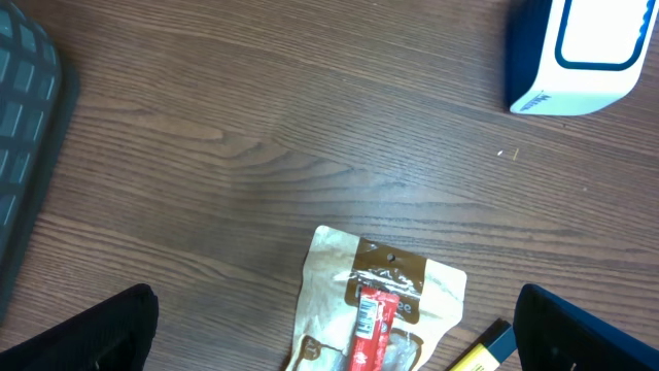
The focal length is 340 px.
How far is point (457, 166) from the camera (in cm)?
33.4
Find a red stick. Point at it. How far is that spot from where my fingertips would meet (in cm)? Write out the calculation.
Where the fingertips would meet: pixel (328, 304), depth ≈ 9.5 cm
Red stick: pixel (376, 310), depth ≈ 29.1 cm
Ahead = object depth - fingertip depth = 29.1 - 9.5 = 19.6 cm
Right of the fingertips ≈ 4.0 cm
Down from the fingertips ≈ 7.4 cm
Distance = √(ahead² + right² + down²) = √(19.6² + 4.0² + 7.4²) = 21.3 cm
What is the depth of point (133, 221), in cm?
32.3
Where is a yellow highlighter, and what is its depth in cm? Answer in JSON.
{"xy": [479, 353], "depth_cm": 31.3}
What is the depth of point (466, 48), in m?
0.339
